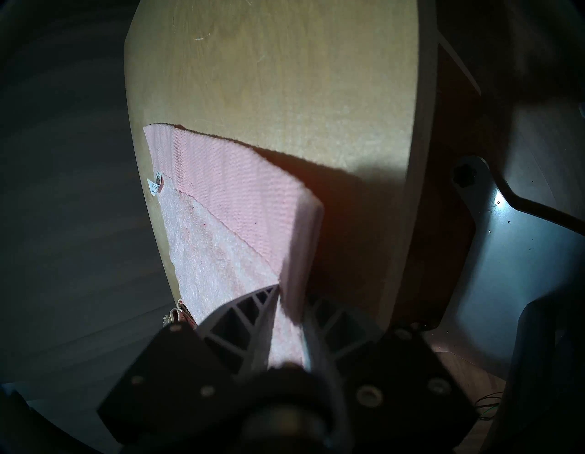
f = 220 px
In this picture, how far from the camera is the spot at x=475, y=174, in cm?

about 51.4 centimeters

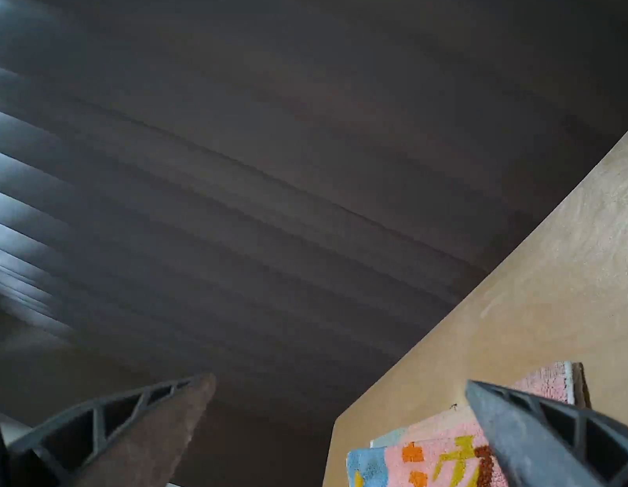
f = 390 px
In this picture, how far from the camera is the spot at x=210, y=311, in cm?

about 154.1 centimeters

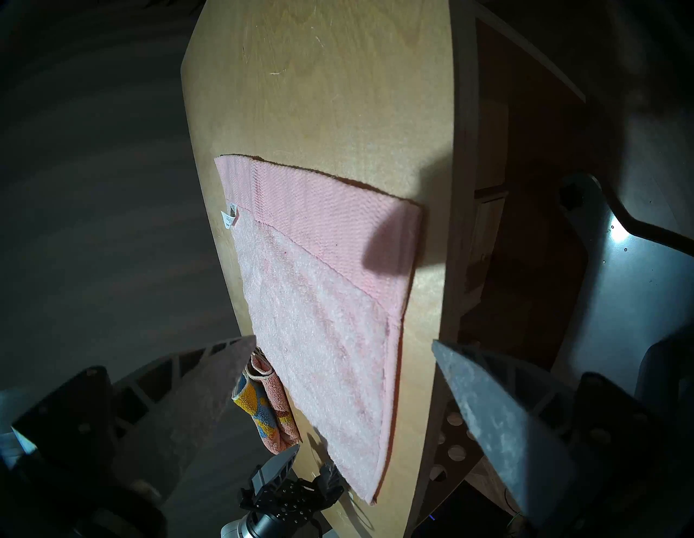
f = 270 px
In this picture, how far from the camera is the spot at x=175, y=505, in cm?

about 129.0 centimeters

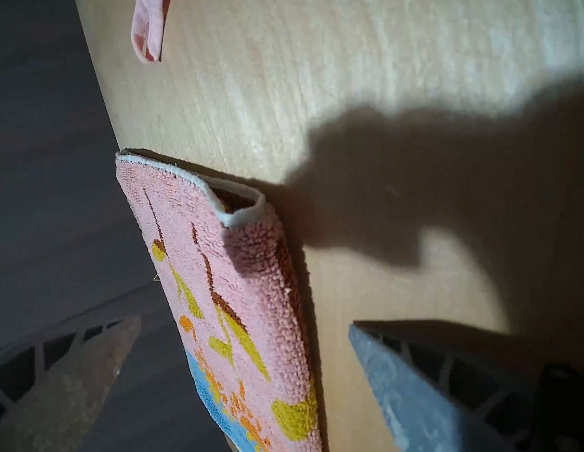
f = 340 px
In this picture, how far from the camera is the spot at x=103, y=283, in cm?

about 86.3 centimeters

